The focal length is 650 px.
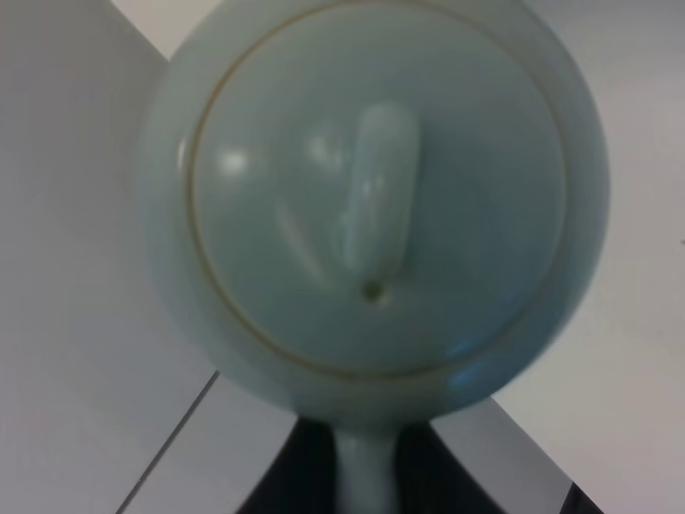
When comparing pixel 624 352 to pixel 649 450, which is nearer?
pixel 624 352

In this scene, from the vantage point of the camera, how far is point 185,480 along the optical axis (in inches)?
20.79

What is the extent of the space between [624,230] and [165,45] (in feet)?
0.601

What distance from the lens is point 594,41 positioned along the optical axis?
6.87 inches

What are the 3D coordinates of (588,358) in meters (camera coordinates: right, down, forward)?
(0.114, 0.046, 0.309)

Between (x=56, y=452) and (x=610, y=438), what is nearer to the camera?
(x=610, y=438)

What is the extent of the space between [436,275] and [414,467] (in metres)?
0.029

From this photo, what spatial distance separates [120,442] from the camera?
49.0cm

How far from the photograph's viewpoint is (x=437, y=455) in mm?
101

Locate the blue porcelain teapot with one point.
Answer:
(322, 354)

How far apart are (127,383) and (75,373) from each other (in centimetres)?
3.7

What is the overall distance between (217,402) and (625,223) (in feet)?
1.219

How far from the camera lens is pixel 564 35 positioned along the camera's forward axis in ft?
0.580

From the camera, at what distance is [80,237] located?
427 mm

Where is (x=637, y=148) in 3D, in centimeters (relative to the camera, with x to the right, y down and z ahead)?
(8.7, -3.4, 19.7)

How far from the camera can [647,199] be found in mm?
213

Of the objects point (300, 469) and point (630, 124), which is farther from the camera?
point (630, 124)

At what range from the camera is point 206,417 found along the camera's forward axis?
515 millimetres
